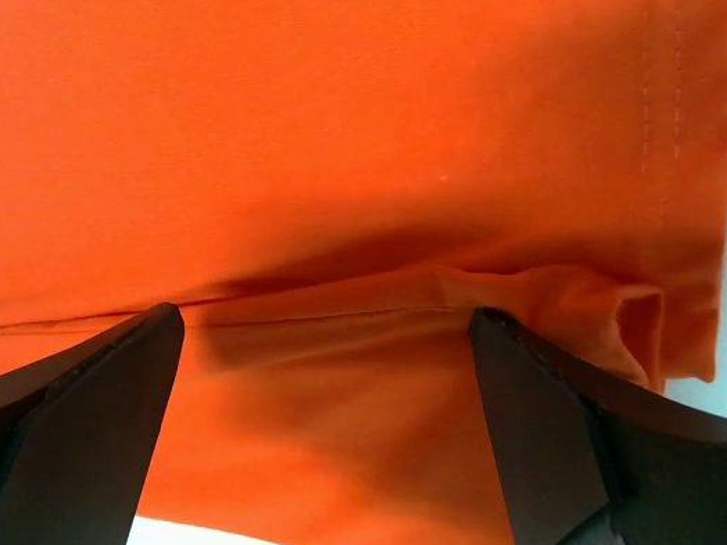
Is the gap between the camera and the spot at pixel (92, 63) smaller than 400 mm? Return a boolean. true
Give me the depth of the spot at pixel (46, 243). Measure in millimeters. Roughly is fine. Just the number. 179
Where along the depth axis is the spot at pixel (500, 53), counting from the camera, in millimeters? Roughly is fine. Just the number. 123
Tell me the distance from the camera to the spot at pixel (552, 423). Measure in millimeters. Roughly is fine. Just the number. 95
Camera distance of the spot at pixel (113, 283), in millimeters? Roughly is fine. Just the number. 178
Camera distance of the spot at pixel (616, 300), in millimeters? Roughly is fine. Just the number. 129
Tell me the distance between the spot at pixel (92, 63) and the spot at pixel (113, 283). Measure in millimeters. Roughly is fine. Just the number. 69
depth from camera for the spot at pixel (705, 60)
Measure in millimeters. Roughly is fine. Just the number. 112
